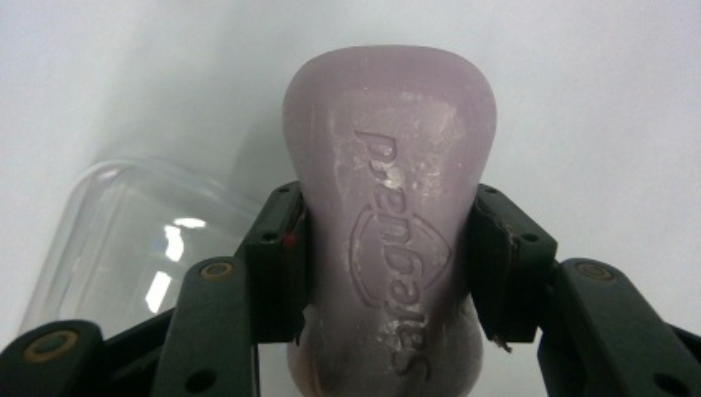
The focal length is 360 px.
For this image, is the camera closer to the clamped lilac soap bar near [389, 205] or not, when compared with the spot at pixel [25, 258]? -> Yes.
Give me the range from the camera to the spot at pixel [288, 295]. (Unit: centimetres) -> ~7.0 cm.
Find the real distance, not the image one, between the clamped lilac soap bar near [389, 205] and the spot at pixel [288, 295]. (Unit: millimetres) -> ~26 mm.
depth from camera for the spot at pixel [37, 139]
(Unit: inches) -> ~5.5 in.
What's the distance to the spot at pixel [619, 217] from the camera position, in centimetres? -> ~13.9 cm.
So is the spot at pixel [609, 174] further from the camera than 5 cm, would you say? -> Yes.
